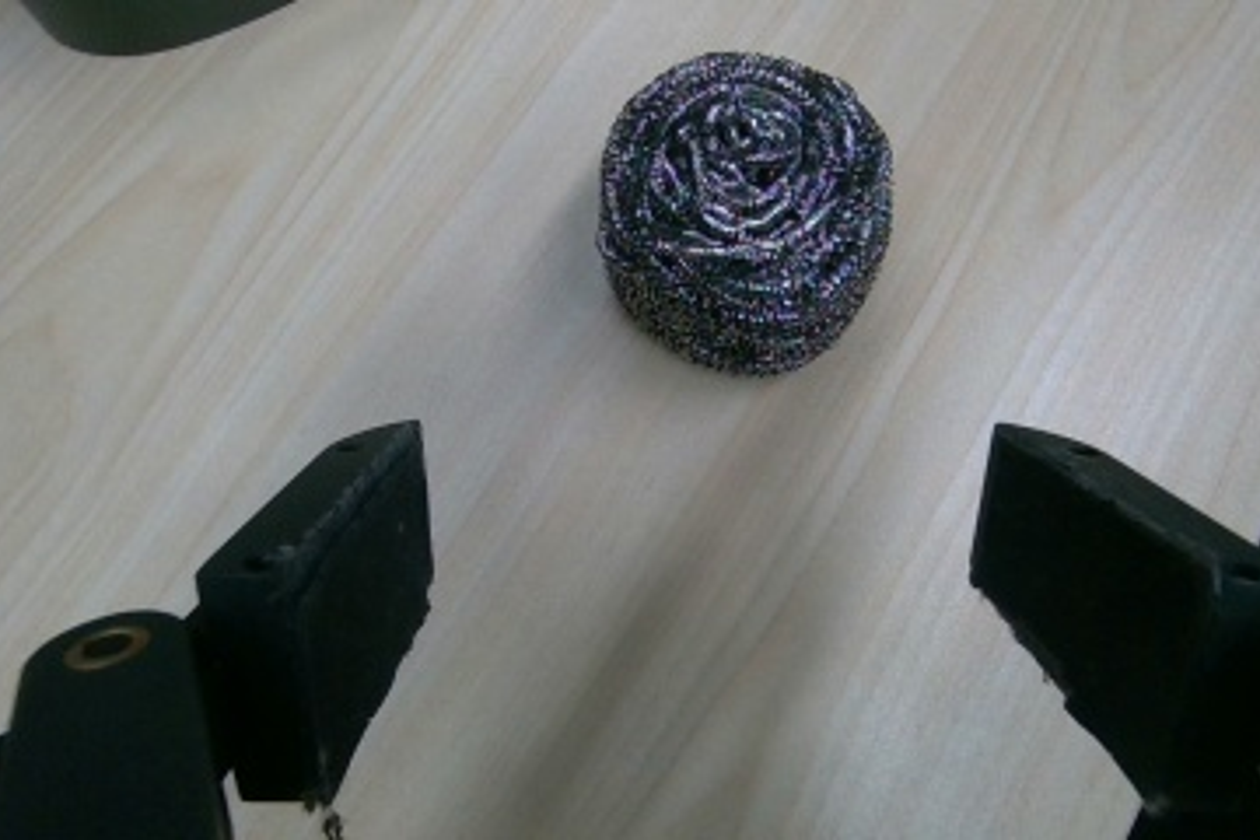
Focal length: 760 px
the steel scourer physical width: 5.3 cm.
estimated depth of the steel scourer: 13.4 cm.
